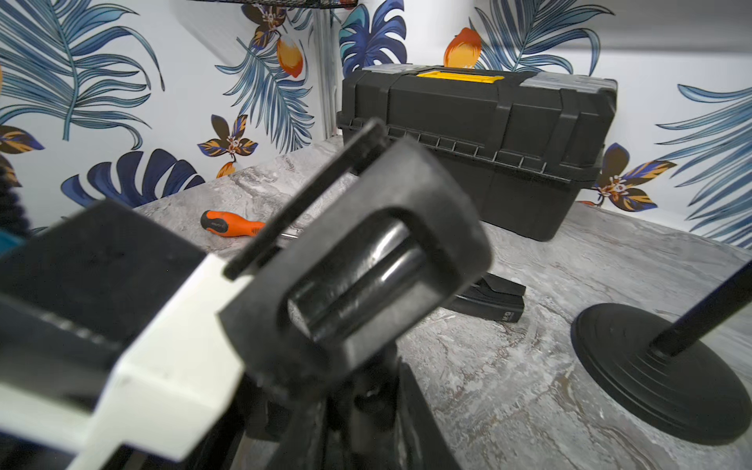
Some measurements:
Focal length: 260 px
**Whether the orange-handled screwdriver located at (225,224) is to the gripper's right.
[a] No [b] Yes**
a

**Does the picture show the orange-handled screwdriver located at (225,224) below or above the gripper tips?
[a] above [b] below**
a

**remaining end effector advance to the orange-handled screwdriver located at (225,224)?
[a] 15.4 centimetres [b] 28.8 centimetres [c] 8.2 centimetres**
b

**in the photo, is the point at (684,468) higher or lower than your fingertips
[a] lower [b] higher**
a

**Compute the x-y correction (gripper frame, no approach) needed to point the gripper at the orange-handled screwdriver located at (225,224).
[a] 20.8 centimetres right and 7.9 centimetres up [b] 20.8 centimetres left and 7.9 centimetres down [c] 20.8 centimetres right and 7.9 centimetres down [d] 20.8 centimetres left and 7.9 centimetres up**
b

